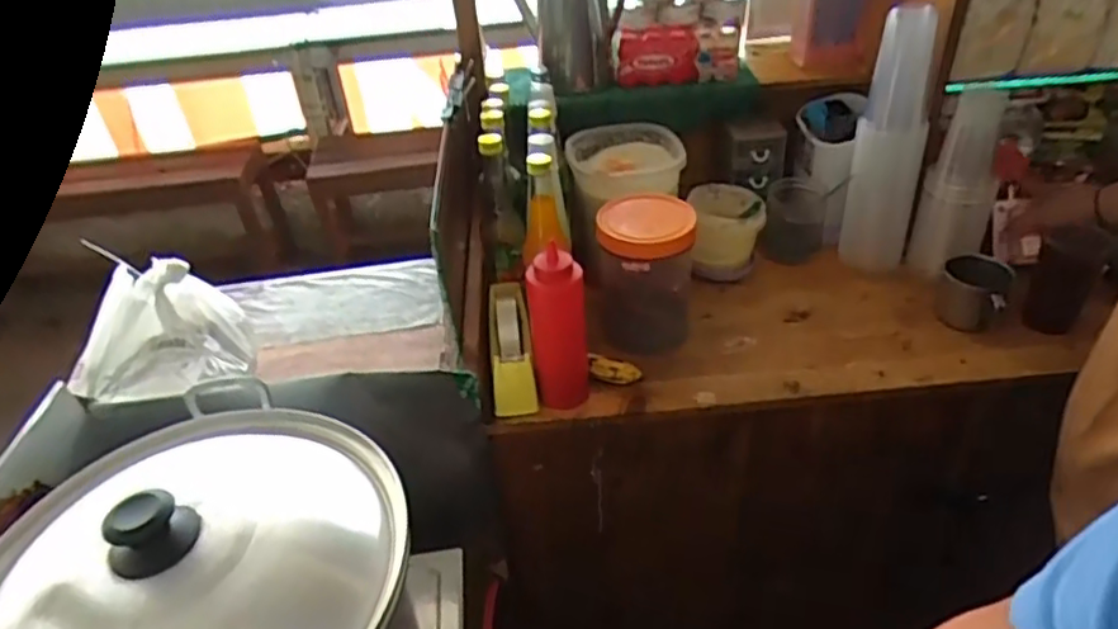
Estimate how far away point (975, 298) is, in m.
0.968
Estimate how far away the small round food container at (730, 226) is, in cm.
116.5
